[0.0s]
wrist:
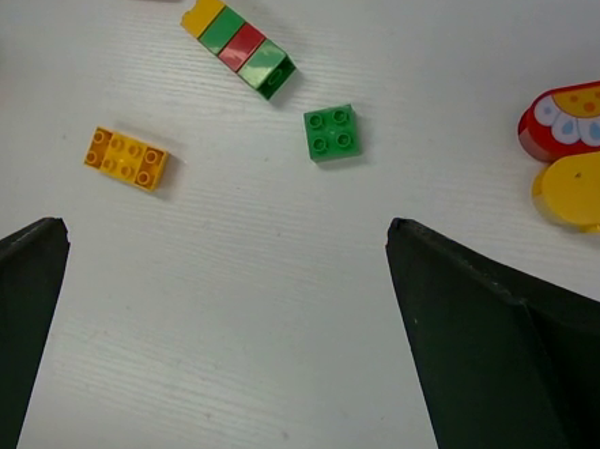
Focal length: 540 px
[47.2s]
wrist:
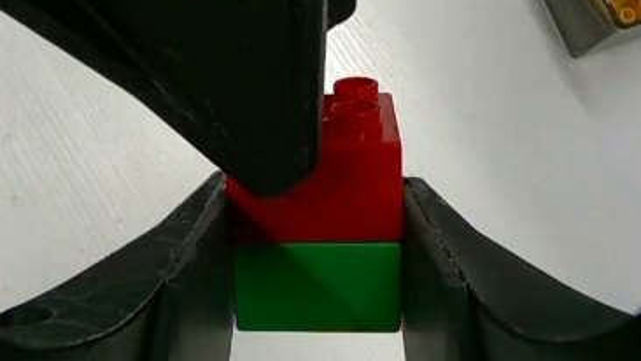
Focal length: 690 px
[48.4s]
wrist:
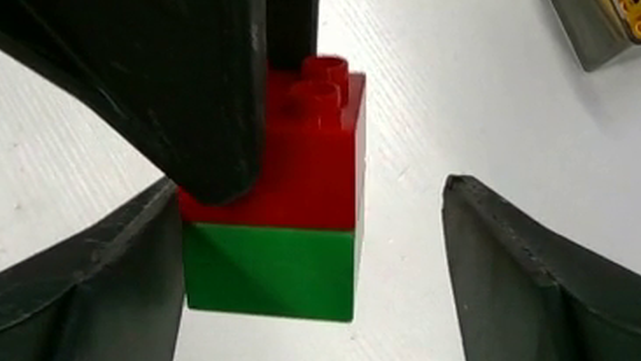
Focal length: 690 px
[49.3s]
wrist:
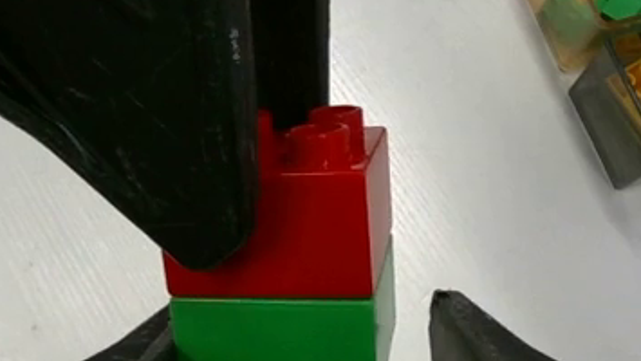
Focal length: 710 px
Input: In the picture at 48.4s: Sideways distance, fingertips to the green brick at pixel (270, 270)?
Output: That's 0.3 in left.
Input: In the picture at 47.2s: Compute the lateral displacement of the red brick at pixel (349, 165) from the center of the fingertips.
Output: Roughly 0.2 in right.
